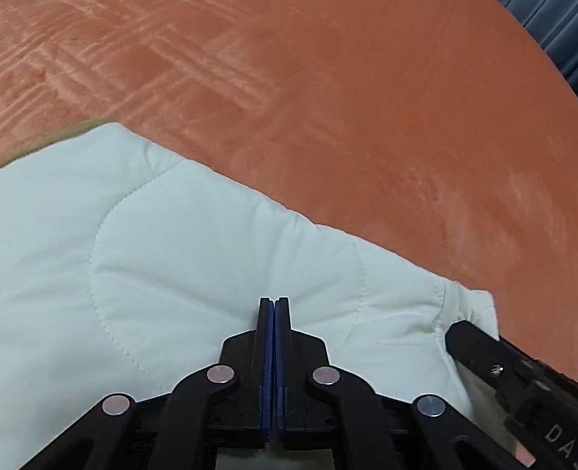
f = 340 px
Is it the case that pixel [126, 207] lies farther from the camera than pixel [208, 56]? Format: JSON
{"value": false}
Is it the case that pixel [112, 365] lies farther from the camera than pixel [354, 14]? Format: JSON
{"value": false}
Is it the case that pixel [298, 18] lies farther from the camera than pixel [157, 357]? Format: JSON
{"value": true}
From where this photo was taken, how far away is pixel [197, 260] (cm)? Format: JSON
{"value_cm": 13.6}
how far pixel [298, 18] from pixel [112, 365]
Give it in cm. Format: JSON
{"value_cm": 39.3}
